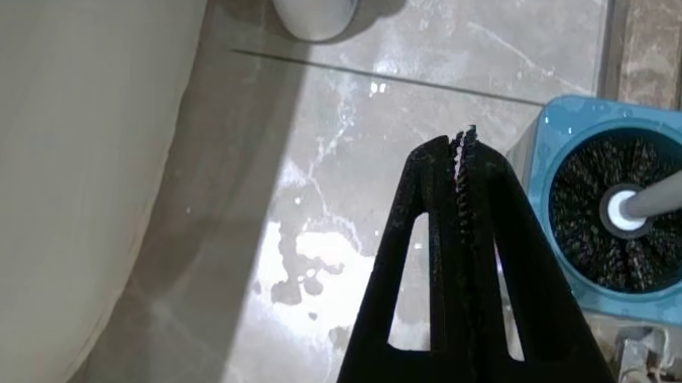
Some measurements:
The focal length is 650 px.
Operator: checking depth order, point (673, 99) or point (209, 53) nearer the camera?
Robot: point (673, 99)
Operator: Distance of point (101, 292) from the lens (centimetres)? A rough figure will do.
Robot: 48
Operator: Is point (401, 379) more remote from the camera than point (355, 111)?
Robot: no
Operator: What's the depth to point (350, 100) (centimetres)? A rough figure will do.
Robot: 51
